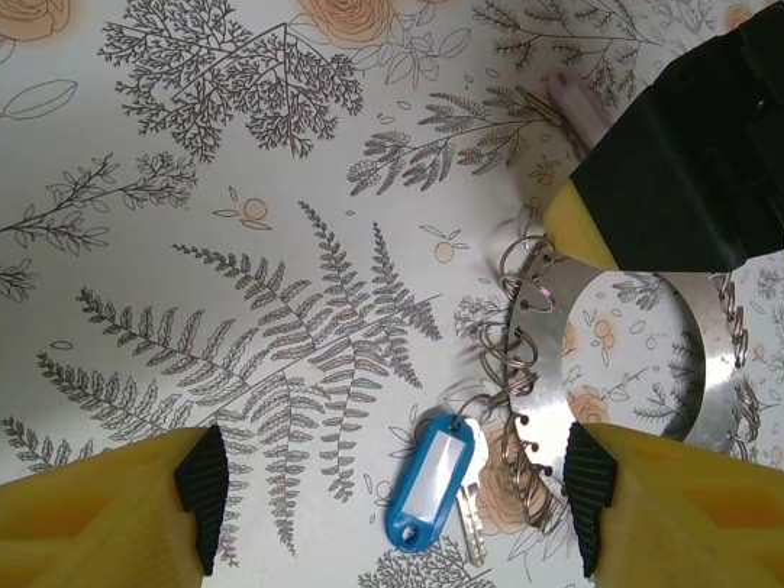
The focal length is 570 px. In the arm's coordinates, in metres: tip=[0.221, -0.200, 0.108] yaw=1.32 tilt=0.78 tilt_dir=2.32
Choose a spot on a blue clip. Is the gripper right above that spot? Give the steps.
Blue clip: pixel (432, 483)
Going straight down, the gripper lands at: (253, 403)
Gap right in the picture ~ 0.064 m
Gap up in the picture ~ -0.031 m
Picture right, in the arm's axes = (cos(yaw), sin(yaw)) = (cos(1.32), sin(1.32)) = (0.248, 0.969)
Picture up, in the arm's axes = (-sin(yaw), cos(yaw)) = (-0.969, 0.248)
Move = gap right * picture right + gap up * picture up = 0.064 * (0.248, 0.969) + (-0.031) * (-0.969, 0.248) = (0.046, 0.054) m
Goal = tip + move = (0.221, -0.200) + (0.046, 0.054) = (0.267, -0.146) m
Length of the move = sqrt(0.046**2 + 0.054**2) = 0.071 m
Lined up (within 0.02 m)? 0.071 >= 0.02, so no
